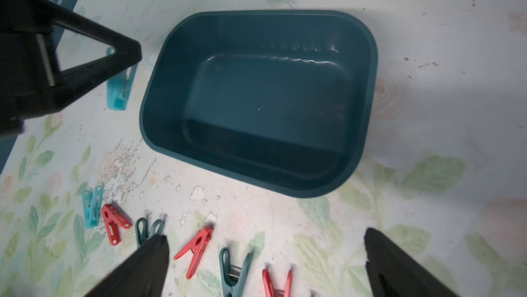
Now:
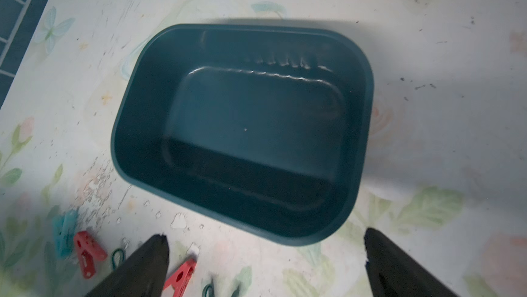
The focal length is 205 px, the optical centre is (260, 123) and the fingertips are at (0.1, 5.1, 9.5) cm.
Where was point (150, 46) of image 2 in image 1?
[172, 34]
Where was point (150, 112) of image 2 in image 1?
[172, 94]
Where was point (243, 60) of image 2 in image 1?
[257, 46]
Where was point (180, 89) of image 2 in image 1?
[199, 74]
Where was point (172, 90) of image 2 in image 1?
[191, 75]
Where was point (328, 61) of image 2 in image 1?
[336, 43]
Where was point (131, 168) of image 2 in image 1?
[159, 141]
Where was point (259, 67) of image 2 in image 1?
[272, 52]
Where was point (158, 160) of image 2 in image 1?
[179, 137]
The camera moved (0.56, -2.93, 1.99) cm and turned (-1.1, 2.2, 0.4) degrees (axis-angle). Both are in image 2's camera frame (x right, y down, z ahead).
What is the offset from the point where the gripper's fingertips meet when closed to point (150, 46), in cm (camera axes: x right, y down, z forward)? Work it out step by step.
Match in image 1: (172, 34)
Lens distortion: small, but non-square pixels can throw off triangulation
Depth: about 23.7 cm
Right of the camera: about -12.8 cm
Down from the camera: about -8.4 cm
Offset = (right, down, depth) - fingertips = (-12.8, -8.4, 23.7) - (0.1, 5.1, 9.5) = (-12.9, -13.5, 14.2) cm
Is that point where the fingertips would close? no
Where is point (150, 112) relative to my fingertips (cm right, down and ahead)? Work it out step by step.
Match in image 1: (172, 94)
Lens distortion: small
With the camera's turn undone = (172, 94) rotated by (1.1, -2.2, -0.4) degrees = (162, 90)
Shift in y = 90 - 112 = -22 px
Pixels from centre = 90 - 123 = -33 px
Depth = (focal length * move down - pixels from centre * move ahead) / shift = (205 * (-2.93) - (-33) * 1.99) / (-22) = (-600.65 - (-65.67)) / (-22) = -534.98 / (-22) = 24.3 cm
Right of the camera = (x - centre x) * depth / focal length = (150 - 260) * 24.3 / 205 = -13.0 cm
Down from the camera = (y - centre y) * depth / focal length = (112 - 123) * 24.3 / 205 = -1.3 cm
Offset = (right, down, depth) - fingertips = (-13.0, -1.3, 24.3) - (0.1, 5.1, 9.5) = (-13.1, -6.4, 14.8) cm
Is that point where the fingertips would close? no
